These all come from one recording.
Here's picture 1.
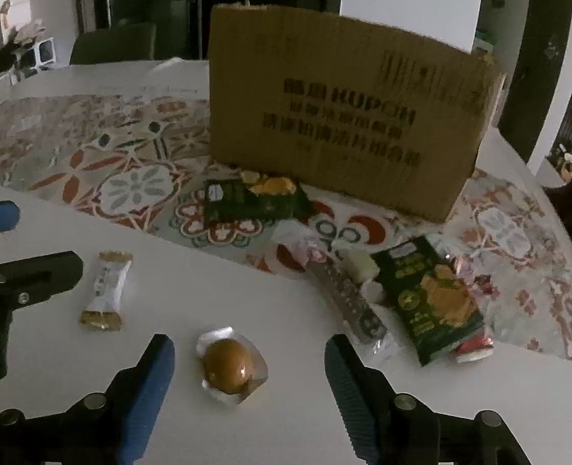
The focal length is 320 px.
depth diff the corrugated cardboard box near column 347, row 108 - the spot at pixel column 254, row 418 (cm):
9.1
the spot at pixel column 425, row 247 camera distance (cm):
21.0
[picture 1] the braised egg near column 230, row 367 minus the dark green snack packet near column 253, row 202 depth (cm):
-10.1
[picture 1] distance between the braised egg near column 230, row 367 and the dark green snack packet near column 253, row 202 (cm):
13.3
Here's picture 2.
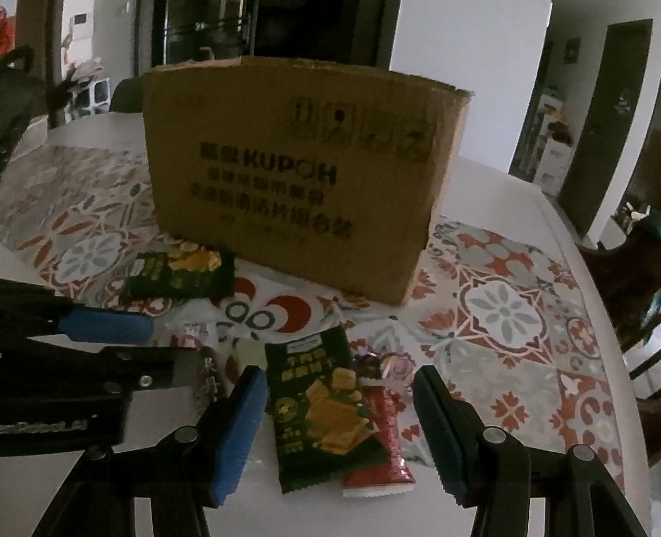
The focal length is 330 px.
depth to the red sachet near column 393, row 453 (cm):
13.0
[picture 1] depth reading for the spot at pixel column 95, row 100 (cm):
45.4
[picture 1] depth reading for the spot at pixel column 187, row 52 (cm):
150.0
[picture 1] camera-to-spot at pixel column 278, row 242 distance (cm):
22.6
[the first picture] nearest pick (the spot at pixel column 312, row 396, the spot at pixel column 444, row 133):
spot at pixel column 312, row 396
